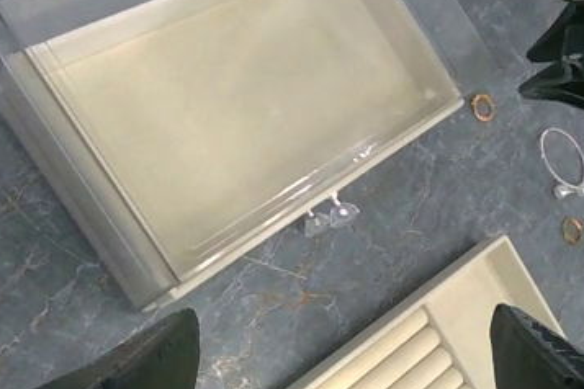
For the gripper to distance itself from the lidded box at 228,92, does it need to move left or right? Right.
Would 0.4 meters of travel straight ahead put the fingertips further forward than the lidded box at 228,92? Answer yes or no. Yes.
